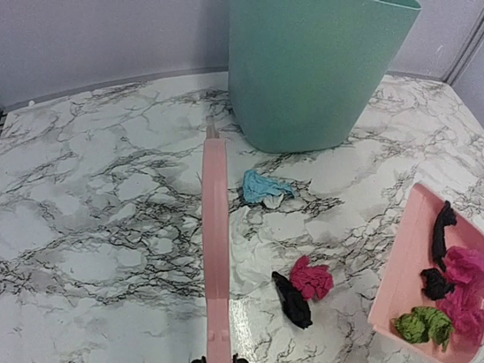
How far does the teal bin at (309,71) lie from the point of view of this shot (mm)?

289 mm

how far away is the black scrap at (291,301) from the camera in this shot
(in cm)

31.8 cm

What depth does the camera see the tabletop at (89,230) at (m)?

0.365 m

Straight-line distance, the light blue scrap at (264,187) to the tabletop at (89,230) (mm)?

232 mm

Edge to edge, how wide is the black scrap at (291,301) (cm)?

2.7 cm

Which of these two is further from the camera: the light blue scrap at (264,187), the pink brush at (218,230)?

The light blue scrap

